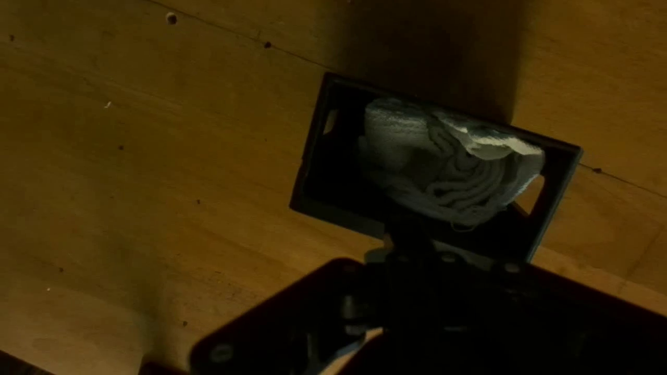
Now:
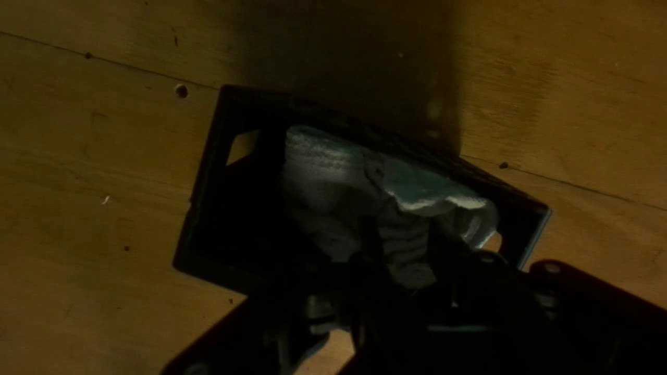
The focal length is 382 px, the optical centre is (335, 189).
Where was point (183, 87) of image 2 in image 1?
[174, 16]
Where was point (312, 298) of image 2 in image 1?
on the gripper
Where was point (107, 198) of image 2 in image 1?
[109, 103]
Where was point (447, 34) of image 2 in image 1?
out of view
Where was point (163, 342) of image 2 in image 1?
[144, 230]
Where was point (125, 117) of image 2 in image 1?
[127, 37]
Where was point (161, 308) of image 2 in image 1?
[144, 201]
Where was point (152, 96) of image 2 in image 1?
[149, 21]
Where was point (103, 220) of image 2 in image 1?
[105, 121]
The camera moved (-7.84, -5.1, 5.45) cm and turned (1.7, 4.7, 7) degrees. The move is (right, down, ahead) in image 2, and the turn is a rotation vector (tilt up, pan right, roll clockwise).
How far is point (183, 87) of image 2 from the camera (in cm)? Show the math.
In image 1: (174, 16)
Lens distortion: small
Without the rotation = (174, 16) rotated by (-1.7, -4.7, -7) degrees = (118, 46)
Parallax in x = 118 − 183 = -65 px
Pixels from centre = 118 − 335 = -217 px
Depth = (focal length × move right − pixels from centre × move ahead) / parallax = (382 × (-7.84) − (-217) × 5.45) / (-65) = (-2994.88 − (-1182.65)) / (-65) = -1812.23 / (-65) = 27.9 cm
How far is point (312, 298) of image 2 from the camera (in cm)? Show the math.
In image 1: it moves with the camera, so can't triangulate
Depth ≈ 11.2 cm
